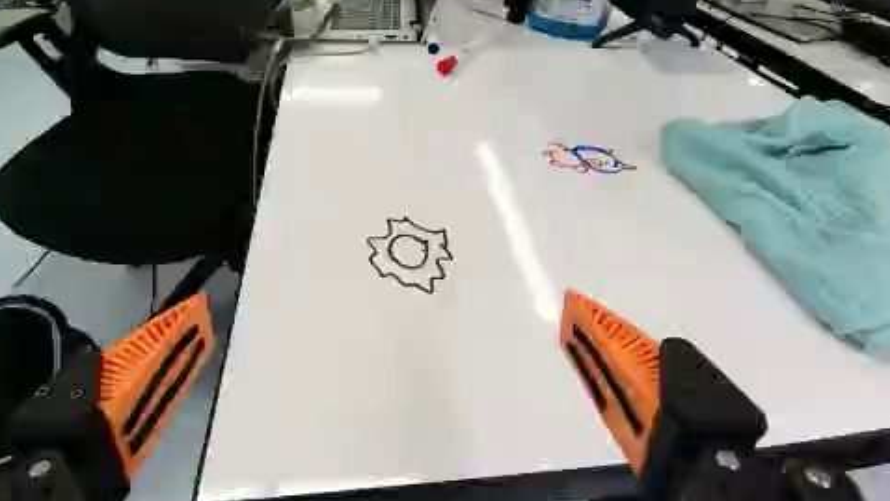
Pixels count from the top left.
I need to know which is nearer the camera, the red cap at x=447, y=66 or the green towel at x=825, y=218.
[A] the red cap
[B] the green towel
[B] the green towel
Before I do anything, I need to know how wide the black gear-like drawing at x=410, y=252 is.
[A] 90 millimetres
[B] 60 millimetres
[B] 60 millimetres
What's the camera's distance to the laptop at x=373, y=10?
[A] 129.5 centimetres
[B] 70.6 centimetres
[B] 70.6 centimetres
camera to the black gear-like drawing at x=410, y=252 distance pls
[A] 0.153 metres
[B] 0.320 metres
[B] 0.320 metres
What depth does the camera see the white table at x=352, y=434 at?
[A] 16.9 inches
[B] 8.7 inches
[B] 8.7 inches
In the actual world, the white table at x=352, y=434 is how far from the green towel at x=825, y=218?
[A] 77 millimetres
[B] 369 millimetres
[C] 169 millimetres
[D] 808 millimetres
[B] 369 millimetres
